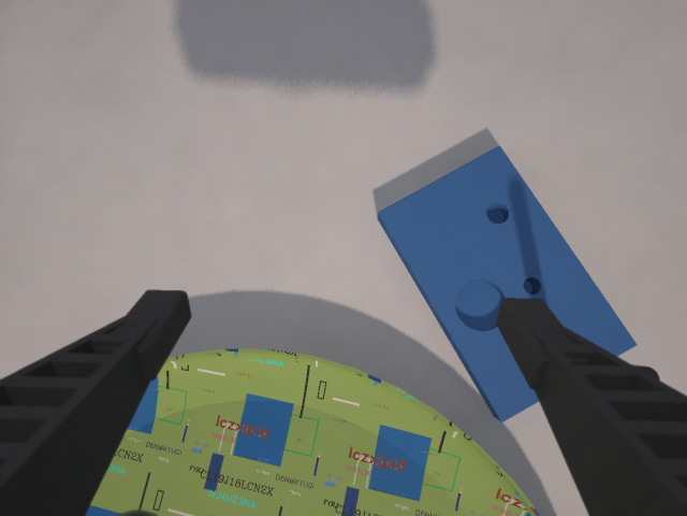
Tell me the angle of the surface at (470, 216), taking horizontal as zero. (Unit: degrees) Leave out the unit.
0

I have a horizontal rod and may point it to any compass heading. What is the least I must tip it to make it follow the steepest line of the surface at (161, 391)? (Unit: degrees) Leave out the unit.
25

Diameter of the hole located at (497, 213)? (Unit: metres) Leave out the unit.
0.01

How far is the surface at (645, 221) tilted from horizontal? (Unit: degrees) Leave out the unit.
0

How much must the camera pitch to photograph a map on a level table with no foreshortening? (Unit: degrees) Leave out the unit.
11

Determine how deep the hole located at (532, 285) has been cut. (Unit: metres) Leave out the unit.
0.01

